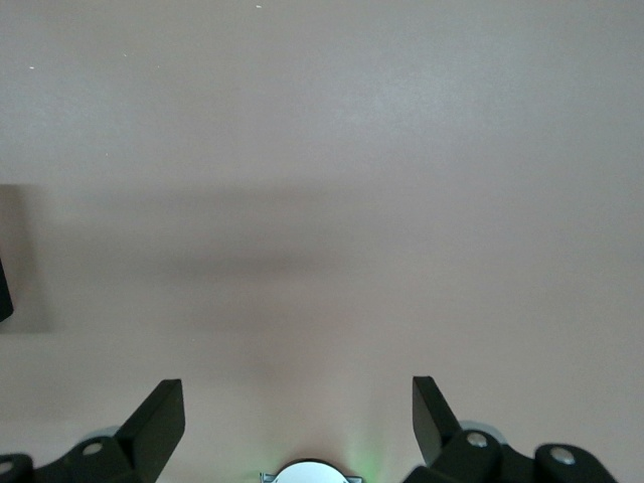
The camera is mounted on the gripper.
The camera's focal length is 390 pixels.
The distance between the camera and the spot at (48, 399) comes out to 703 millimetres.
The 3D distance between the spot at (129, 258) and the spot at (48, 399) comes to 334 millimetres.
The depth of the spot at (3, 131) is 577 millimetres.
